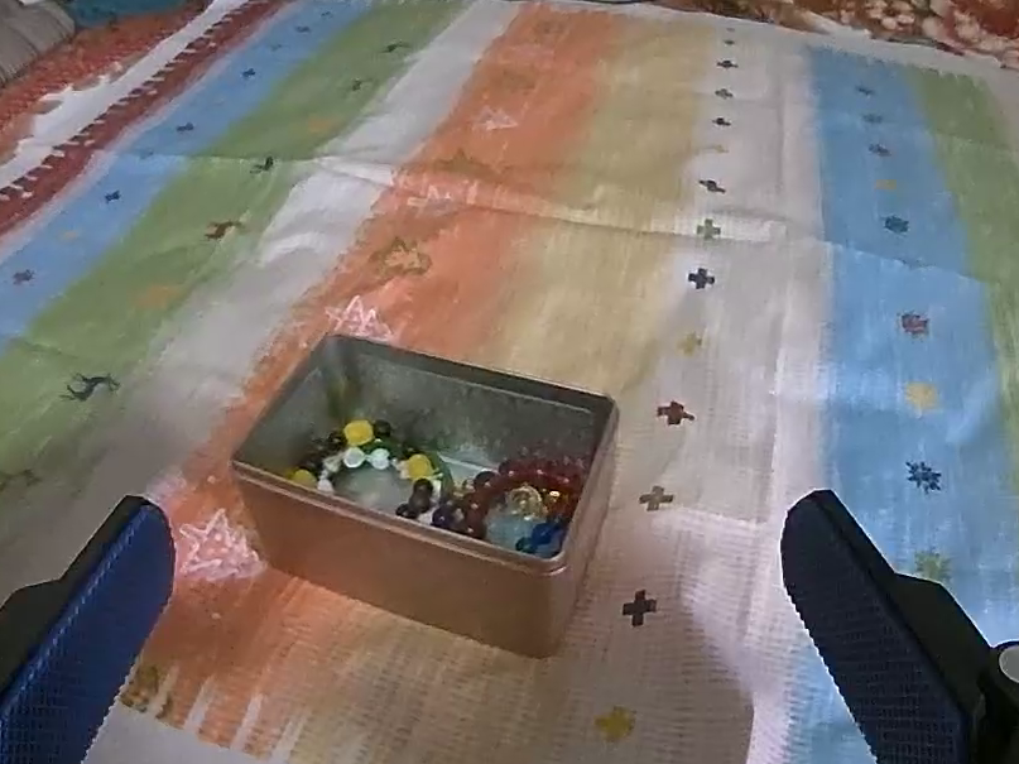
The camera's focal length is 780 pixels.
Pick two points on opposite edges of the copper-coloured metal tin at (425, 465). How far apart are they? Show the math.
Real span ≈ 11.6 cm
Edge pixels: (385, 610), (455, 360)
Span in the image = √((455 - 385)² + (610 - 360)²) = 260 px
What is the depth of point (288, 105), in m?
0.690
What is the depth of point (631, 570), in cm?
32.3
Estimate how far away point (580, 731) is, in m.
0.263
